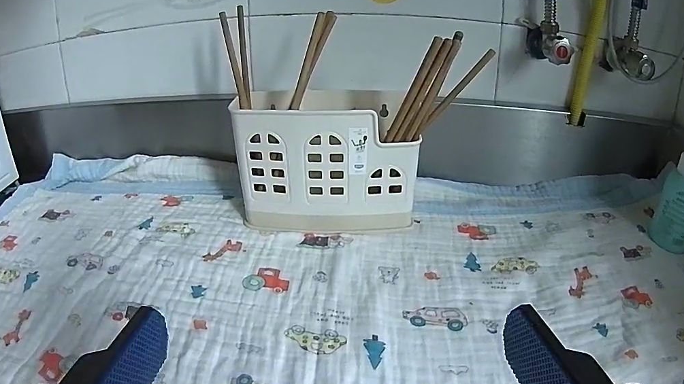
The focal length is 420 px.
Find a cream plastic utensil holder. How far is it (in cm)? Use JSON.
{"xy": [316, 170], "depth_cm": 42.7}
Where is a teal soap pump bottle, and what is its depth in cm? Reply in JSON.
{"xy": [682, 200], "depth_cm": 37.3}
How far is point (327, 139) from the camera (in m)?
0.409
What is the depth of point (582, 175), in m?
0.540
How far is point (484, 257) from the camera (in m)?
0.415
